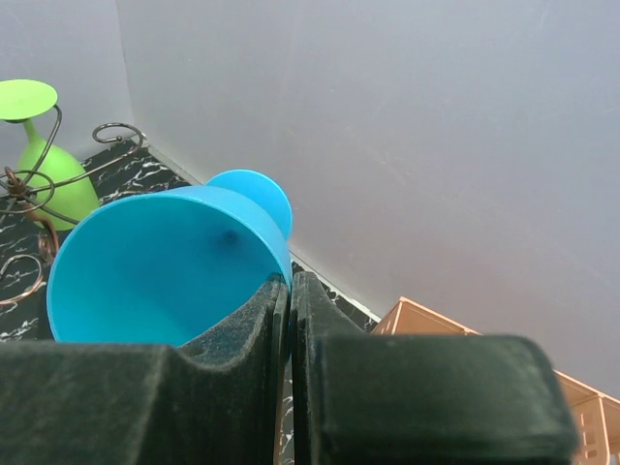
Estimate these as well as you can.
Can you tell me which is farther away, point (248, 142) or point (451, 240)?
point (248, 142)
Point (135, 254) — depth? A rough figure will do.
15 cm
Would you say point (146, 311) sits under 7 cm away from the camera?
no
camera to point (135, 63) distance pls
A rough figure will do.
77 cm
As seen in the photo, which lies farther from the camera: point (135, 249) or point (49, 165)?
point (49, 165)
